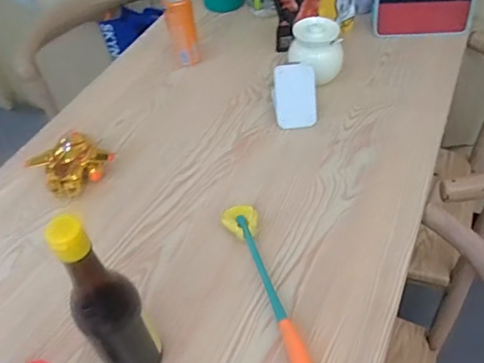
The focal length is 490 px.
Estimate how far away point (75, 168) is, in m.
0.764
